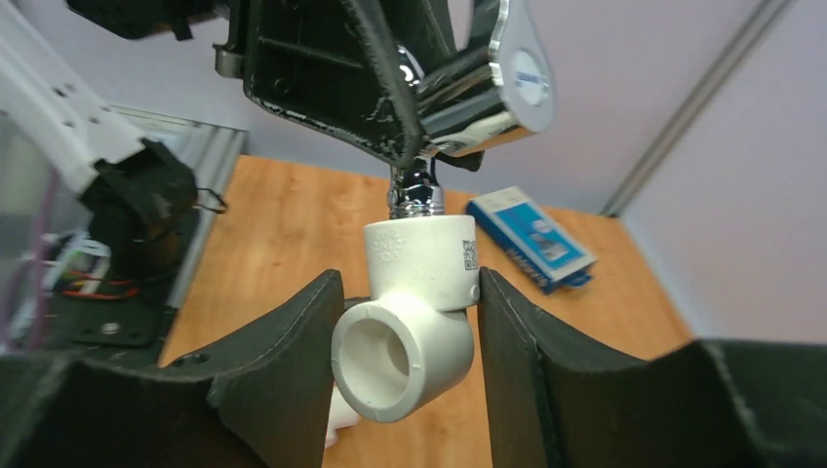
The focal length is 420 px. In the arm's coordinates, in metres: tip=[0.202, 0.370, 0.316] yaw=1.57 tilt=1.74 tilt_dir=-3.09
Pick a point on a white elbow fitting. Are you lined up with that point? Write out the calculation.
White elbow fitting: pixel (414, 302)
Spot straight below the gripper: (392, 282)
Error right in the picture ≈ 0.004 m
Error up in the picture ≈ -0.022 m
Picture right, in the arm's axes = (cos(yaw), sin(yaw)) = (cos(1.57), sin(1.57)) = (0.001, 1.000)
Picture up, in the arm's axes = (-sin(yaw), cos(yaw)) = (-1.000, 0.001)
Move = error right × picture right + error up × picture up = 0.004 × (0.001, 1.000) + (-0.022) × (-1.000, 0.001) = (0.022, 0.004) m
Goal = tip + move = (0.202, 0.370) + (0.022, 0.004) = (0.224, 0.374) m
Distance to move = √(0.022² + 0.004²) = 0.022 m
Lined up (within 0.02 m)? 0.022 ≥ 0.02, so no
